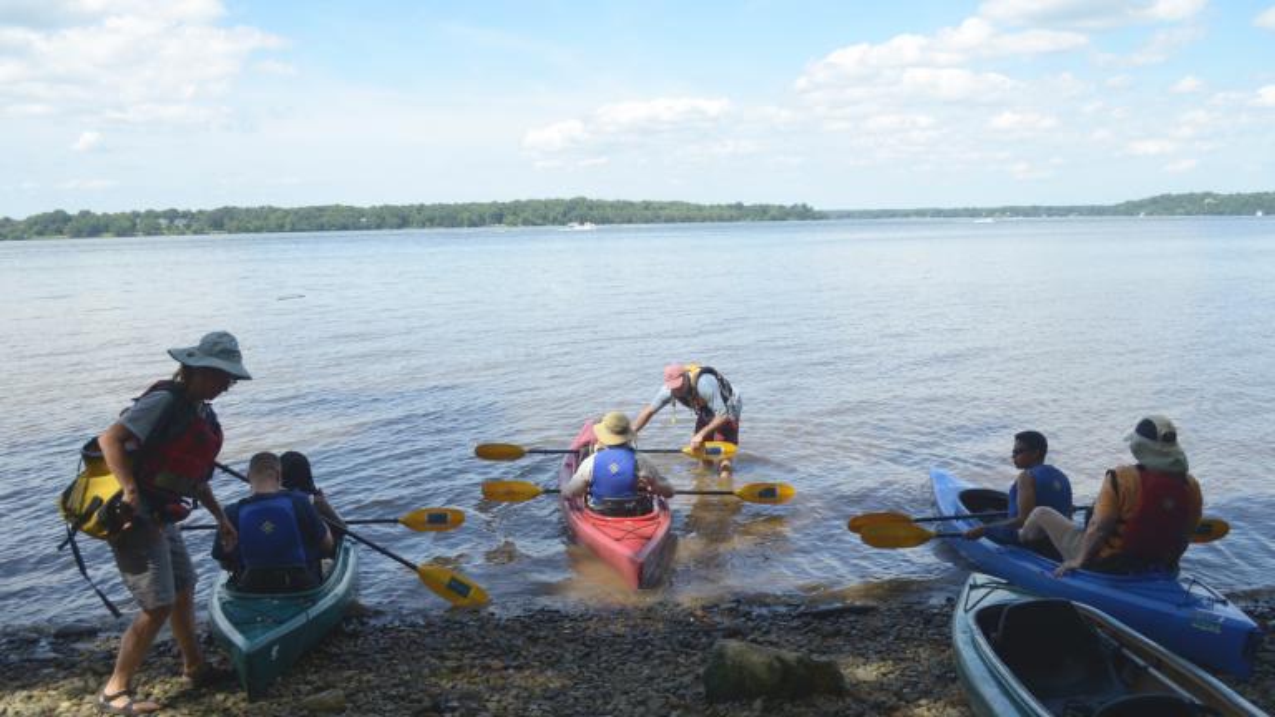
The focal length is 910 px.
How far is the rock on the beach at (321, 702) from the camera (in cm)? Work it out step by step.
Opposite edges: (301, 704), (345, 699)
Actual span: about 29.4 cm
Span in the image = sqrt((345 - 301)^2 + (704 - 699)^2) = 44 px
Depth = focal length * actual span / span in the image = 910 * 29.4 / 44 = 608.0 cm
